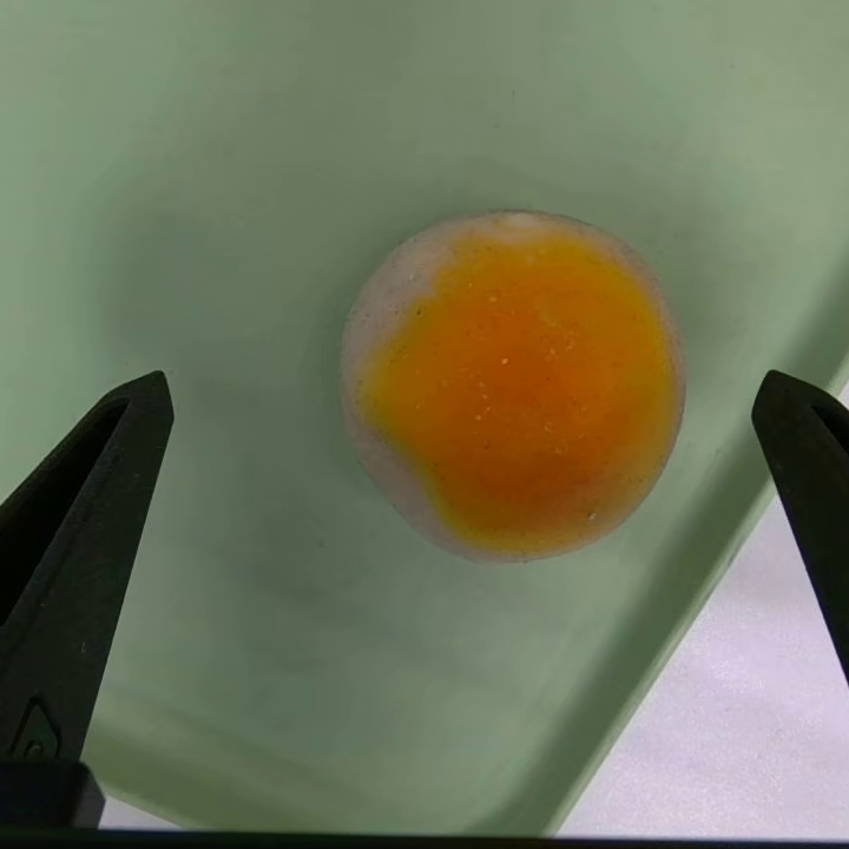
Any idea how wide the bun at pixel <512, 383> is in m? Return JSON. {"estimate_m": 0.058}
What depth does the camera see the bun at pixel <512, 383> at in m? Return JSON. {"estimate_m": 0.122}
